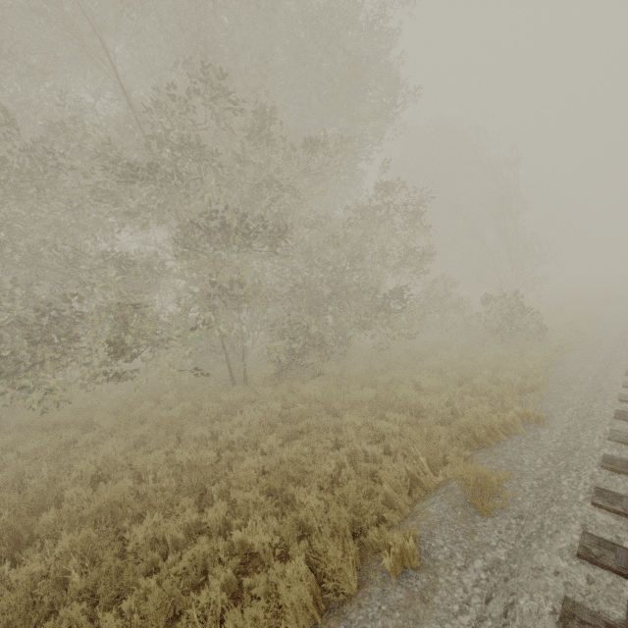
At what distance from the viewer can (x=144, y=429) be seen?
8.22 m

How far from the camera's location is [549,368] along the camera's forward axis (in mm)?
9922

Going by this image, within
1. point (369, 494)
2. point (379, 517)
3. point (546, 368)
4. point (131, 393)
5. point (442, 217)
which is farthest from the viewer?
point (442, 217)

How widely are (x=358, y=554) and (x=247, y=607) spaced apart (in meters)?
1.55

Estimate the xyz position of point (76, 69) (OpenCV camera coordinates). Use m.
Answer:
(-8.55, -8.80, 11.28)

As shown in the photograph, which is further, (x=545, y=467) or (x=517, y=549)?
(x=545, y=467)

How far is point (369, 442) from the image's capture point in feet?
22.8

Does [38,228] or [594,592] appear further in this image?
[38,228]

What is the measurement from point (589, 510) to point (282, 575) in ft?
12.7

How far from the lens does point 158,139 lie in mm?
7746

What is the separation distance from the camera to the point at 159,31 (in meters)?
10.3

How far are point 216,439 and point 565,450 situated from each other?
7.27 m

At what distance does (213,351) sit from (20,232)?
7771mm

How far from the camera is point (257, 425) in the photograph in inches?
290

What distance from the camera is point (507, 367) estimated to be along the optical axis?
9789 mm

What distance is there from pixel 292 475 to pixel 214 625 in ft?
7.50

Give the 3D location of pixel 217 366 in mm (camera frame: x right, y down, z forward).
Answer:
(-4302, 2337, 13977)

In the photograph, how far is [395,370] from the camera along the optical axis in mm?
10875

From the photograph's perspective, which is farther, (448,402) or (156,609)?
(448,402)

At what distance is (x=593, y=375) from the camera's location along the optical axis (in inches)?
336

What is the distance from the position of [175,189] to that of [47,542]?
7483 mm

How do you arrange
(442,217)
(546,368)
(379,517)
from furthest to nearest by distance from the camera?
(442,217) > (546,368) > (379,517)

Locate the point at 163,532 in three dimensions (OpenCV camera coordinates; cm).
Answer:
(-223, 323, 465)
